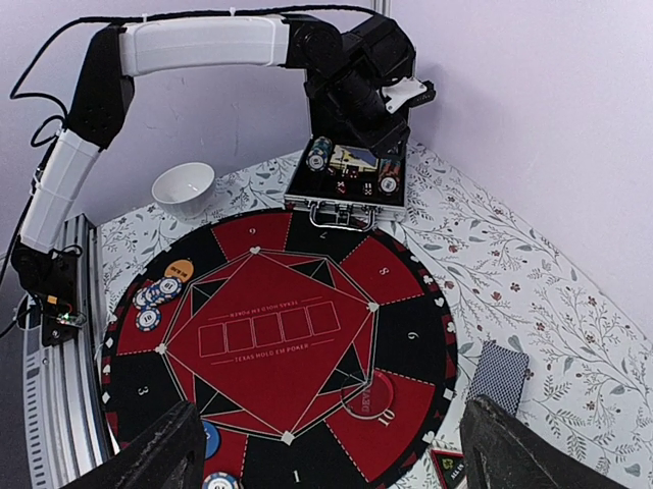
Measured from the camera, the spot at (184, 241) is 54.9 cm away.
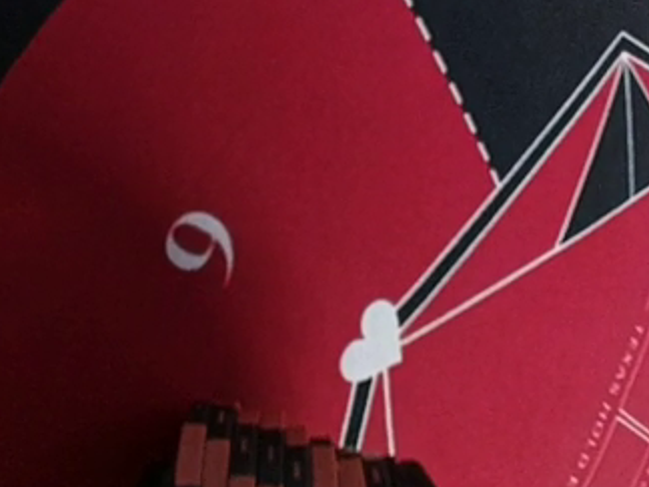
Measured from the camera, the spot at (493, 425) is 16.1 cm away.
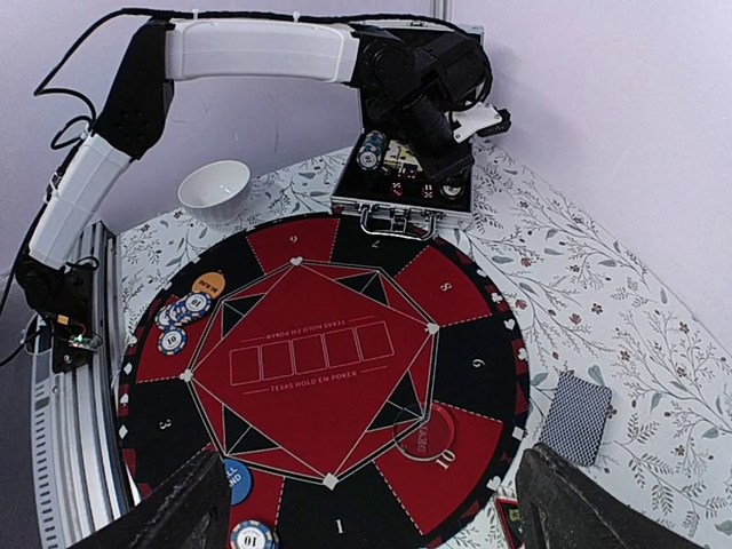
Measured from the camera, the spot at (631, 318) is 42.9 cm away.
